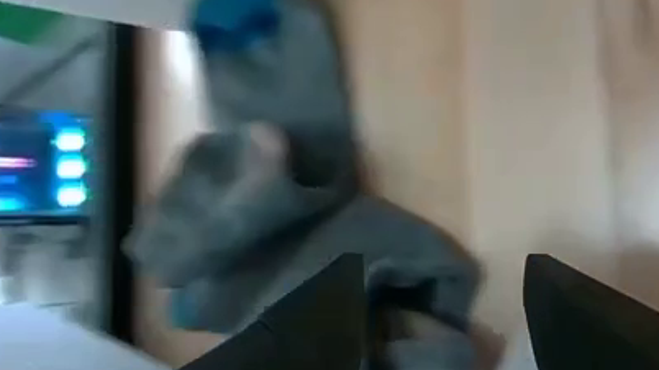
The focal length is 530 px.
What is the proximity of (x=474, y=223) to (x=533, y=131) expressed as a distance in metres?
0.033

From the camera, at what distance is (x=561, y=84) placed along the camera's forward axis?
0.457ft

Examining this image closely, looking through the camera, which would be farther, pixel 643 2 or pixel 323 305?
pixel 643 2

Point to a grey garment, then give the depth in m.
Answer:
(313, 241), 0.183 m

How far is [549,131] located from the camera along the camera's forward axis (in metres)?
0.141

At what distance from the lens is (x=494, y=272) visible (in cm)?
15.2

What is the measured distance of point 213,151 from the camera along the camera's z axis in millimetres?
198

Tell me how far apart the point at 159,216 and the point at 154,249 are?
0.014m

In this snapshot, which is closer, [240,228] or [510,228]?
[510,228]

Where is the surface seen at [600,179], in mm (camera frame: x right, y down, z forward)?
(71, -2, 130)

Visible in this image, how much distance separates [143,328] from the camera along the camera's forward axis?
1.037 feet

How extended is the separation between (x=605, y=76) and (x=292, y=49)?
0.392ft

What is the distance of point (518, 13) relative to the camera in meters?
0.150

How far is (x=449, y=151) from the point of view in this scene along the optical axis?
6.55 inches

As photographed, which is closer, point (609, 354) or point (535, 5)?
point (609, 354)

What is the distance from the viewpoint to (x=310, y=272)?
6.98 inches

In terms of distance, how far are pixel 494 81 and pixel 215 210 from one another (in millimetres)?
103

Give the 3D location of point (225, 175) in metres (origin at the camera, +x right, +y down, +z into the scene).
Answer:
(-0.035, -0.003, 0.191)
